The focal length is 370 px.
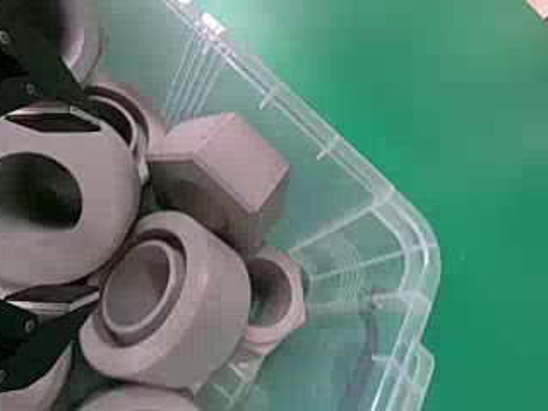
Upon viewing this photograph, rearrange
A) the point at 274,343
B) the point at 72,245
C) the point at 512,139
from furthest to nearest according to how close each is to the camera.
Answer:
the point at 512,139 → the point at 274,343 → the point at 72,245

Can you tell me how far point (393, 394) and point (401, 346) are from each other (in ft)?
0.080

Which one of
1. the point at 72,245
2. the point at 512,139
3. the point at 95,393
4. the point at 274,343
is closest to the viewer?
the point at 72,245

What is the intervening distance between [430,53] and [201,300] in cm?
57.4

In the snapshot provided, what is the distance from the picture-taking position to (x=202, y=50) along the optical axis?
0.223 metres

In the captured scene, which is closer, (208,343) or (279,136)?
(208,343)

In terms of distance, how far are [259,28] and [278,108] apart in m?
0.282

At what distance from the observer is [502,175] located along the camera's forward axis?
1.813 feet

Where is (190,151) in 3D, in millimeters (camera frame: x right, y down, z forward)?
(-48, -31, 212)

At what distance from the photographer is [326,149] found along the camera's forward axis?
0.229 meters

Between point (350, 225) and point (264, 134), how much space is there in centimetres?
8.7

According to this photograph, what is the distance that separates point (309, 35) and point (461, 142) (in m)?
0.265

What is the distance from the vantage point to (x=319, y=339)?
0.260 meters

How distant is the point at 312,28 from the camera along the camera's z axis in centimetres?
49.8

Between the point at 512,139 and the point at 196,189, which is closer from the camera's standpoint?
the point at 196,189

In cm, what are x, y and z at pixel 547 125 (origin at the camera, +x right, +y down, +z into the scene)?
(47.7, -13.9, 66.4)

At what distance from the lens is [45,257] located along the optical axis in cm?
18.9

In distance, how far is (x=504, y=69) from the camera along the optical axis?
26.53 inches

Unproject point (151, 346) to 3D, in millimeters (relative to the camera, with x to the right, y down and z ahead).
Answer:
(-63, 73, 186)

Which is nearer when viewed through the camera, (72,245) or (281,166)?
(72,245)

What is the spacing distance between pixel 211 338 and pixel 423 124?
0.443m

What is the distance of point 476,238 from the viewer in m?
0.478

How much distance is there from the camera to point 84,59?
20.0 cm
